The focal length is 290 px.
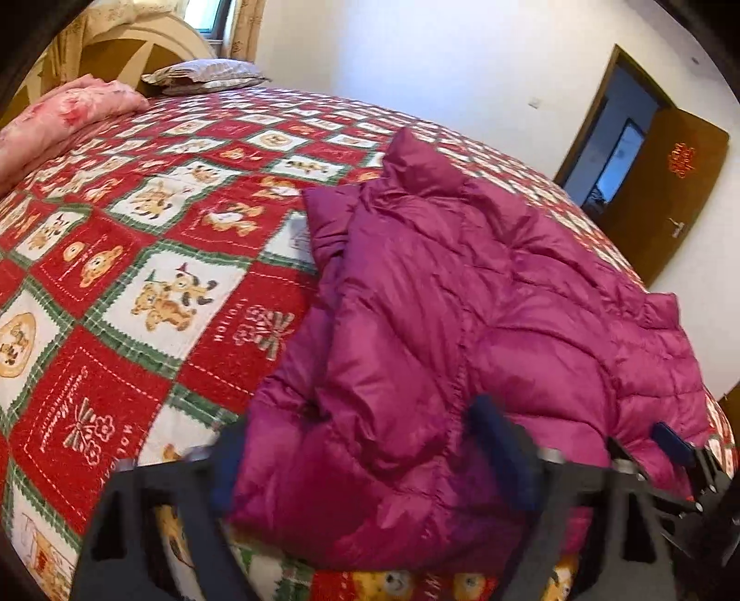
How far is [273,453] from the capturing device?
0.08 meters

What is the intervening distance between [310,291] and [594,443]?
6.89 inches

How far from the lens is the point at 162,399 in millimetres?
99

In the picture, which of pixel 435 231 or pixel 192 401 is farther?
pixel 435 231

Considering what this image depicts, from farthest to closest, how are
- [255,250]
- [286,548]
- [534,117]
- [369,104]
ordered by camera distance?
1. [534,117]
2. [369,104]
3. [255,250]
4. [286,548]

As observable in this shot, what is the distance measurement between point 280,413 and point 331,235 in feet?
0.36

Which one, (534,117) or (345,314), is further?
(534,117)

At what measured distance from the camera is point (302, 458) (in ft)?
0.26

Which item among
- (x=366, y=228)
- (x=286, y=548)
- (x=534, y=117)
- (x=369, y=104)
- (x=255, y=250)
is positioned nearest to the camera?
(x=286, y=548)

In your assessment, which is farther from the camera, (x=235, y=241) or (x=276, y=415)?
(x=235, y=241)

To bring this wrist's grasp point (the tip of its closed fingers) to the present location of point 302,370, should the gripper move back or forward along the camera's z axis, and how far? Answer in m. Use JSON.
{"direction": "back", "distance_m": 0.026}

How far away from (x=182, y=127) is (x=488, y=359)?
592 millimetres

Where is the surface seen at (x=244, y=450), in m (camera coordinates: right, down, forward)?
(-0.040, 0.041, 0.076)

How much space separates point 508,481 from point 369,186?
0.18 meters

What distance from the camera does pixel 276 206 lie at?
0.743 ft

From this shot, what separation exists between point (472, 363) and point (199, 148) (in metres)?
0.42

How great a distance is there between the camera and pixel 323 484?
74 millimetres

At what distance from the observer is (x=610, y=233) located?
6.311 ft

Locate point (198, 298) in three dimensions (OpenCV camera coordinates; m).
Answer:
(-0.100, -0.012, 0.142)

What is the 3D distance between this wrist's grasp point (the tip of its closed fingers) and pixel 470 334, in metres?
0.06

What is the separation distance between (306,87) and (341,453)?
2.39m

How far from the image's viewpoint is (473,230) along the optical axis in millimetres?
186

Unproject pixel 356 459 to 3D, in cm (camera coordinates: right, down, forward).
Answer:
(-0.5, 4.3, 8.0)

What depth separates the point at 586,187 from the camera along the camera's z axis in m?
2.97

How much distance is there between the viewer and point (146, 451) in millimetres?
81

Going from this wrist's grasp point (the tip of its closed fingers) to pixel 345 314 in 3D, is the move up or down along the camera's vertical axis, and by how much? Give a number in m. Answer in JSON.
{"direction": "up", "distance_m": 0.036}

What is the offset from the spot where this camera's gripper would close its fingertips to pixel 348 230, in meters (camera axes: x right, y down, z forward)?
(-0.013, -0.083, 0.022)
